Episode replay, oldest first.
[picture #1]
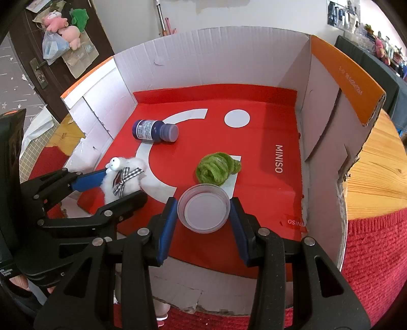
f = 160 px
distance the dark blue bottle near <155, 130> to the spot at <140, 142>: 4.1 centimetres.
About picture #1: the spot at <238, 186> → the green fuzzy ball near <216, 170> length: 3.1 centimetres.
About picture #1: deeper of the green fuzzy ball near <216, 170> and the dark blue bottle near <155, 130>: The dark blue bottle.
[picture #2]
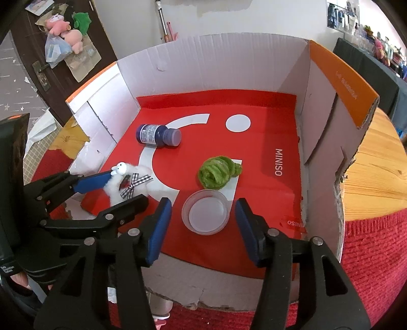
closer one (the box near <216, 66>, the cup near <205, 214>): The cup.
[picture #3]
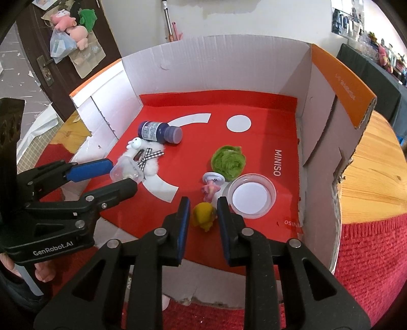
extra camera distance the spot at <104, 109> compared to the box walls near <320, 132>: 8.2 centimetres.
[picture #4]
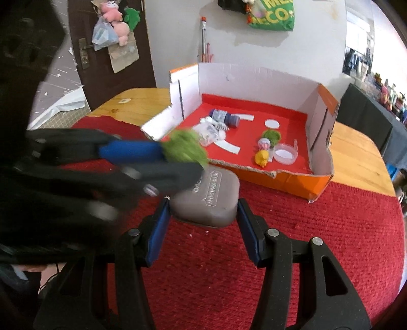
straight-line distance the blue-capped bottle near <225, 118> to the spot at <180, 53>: 131.0 centimetres.
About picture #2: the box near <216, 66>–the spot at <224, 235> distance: 19.0 centimetres.
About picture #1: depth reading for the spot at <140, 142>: 19.9 centimetres.
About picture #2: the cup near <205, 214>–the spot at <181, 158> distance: 7.6 centimetres.
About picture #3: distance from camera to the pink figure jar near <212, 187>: 13.1 centimetres.
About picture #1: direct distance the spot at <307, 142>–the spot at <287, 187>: 5.6 centimetres.
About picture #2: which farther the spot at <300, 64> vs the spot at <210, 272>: The spot at <300, 64>.
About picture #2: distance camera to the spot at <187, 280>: 8.3 centimetres.
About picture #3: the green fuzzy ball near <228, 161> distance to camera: 13.6 centimetres.
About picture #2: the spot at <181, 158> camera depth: 18.1 centimetres.
